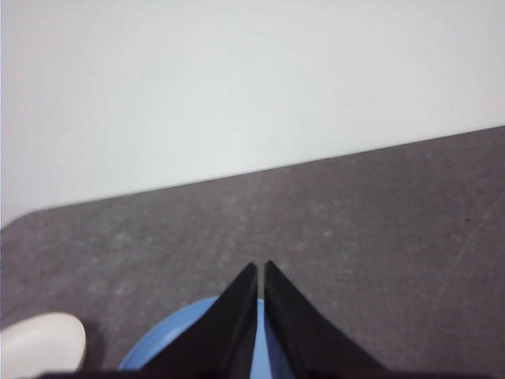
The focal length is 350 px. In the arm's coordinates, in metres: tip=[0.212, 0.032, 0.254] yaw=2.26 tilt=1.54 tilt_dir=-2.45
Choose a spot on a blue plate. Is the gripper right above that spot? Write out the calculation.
Blue plate: at (167, 331)
Where the gripper would land: below the picture
Error right in the picture: about -0.176 m
Error up in the picture: about 0.224 m
Picture right, in the arm's axes = (cos(yaw), sin(yaw)) = (cos(2.26), sin(2.26)) = (-0.636, 0.772)
Picture up, in the arm's axes = (-sin(yaw), cos(yaw)) = (-0.772, -0.636)
Move = error right * picture right + error up * picture up = -0.176 * (-0.636, 0.772) + 0.224 * (-0.772, -0.636) = (-0.061, -0.278) m
Goal = tip + move = (0.212, 0.032) + (-0.061, -0.278) = (0.151, -0.246) m
Length of the move = sqrt((-0.061)^2 + (-0.278)^2) = 0.285 m
Lined up (within 0.02 m)? 0.285 >= 0.02, so no
